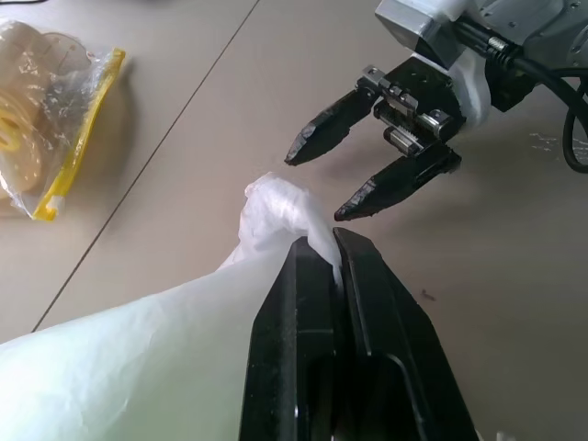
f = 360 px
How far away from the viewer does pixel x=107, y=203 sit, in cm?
24.9 cm

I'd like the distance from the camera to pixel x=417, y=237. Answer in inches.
9.3 in

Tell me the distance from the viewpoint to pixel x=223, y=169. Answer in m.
0.269 m

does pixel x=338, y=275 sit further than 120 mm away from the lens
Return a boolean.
false

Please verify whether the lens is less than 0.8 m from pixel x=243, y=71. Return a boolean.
true

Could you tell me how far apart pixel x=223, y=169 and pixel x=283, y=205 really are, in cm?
18.1 cm

